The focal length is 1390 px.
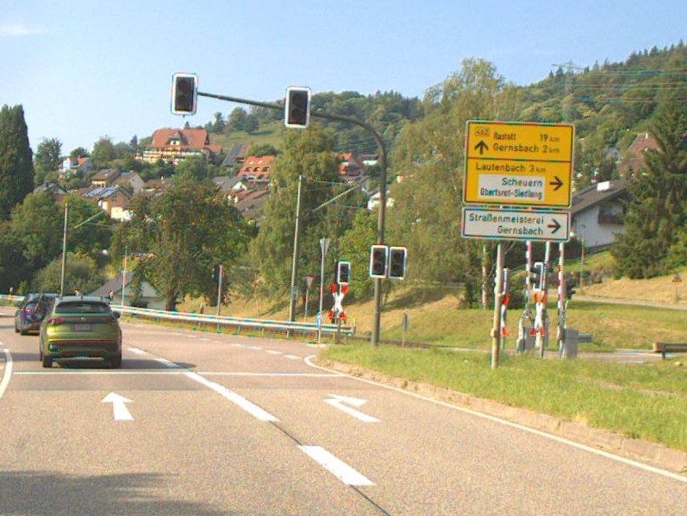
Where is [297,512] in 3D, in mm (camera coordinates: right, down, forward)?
(-330, 1730, 9955)

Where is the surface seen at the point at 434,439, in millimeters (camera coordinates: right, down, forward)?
(987, 1894, 15430)

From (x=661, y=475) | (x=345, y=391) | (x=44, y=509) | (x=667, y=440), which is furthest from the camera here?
(x=345, y=391)

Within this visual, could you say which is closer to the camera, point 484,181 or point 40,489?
point 40,489

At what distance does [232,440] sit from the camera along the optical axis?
14718 millimetres

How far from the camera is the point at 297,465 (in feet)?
41.6

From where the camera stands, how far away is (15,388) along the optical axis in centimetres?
2233

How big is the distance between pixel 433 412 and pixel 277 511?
952 cm

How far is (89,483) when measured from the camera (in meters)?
11.2

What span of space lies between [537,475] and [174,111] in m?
24.0

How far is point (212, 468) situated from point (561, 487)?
10.1 feet

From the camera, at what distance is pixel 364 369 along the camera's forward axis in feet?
94.7

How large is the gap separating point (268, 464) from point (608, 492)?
10.0 ft

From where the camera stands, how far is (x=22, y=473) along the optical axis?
461 inches

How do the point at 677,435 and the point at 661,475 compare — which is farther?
the point at 677,435

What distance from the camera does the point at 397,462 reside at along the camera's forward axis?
13.1m

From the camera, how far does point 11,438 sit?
566 inches

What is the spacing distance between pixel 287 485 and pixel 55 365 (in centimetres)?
1851

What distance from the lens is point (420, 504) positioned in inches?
414

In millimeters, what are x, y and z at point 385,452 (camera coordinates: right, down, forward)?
(412, 1853, 13981)

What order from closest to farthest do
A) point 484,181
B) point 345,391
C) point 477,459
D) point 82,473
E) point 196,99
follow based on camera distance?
1. point 82,473
2. point 477,459
3. point 345,391
4. point 484,181
5. point 196,99

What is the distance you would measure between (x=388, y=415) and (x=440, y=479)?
249 inches
